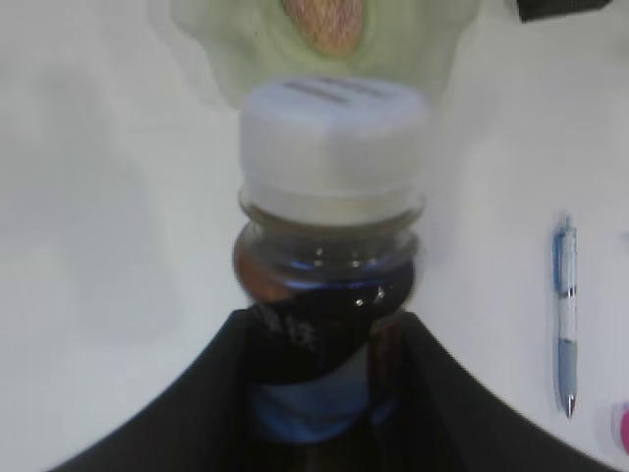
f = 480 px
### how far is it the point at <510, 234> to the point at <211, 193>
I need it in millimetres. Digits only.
236

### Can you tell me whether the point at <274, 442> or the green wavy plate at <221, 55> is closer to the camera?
point at <274, 442>

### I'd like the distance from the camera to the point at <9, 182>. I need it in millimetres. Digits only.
370

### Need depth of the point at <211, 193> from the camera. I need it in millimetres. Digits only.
375

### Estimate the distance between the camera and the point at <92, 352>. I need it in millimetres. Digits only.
360

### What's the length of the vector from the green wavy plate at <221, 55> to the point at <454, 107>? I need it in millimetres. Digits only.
187

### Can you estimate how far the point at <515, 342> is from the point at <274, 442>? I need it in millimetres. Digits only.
330

